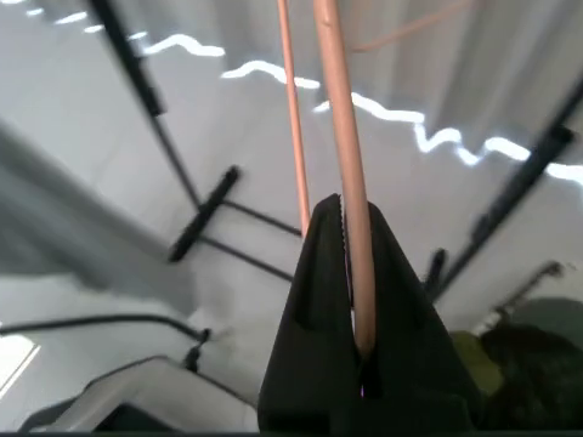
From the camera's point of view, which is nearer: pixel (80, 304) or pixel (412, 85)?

The nearer one is pixel (80, 304).

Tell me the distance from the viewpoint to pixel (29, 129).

Roughly 152.8 cm from the viewpoint.

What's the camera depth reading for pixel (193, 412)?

Around 79.4 cm.

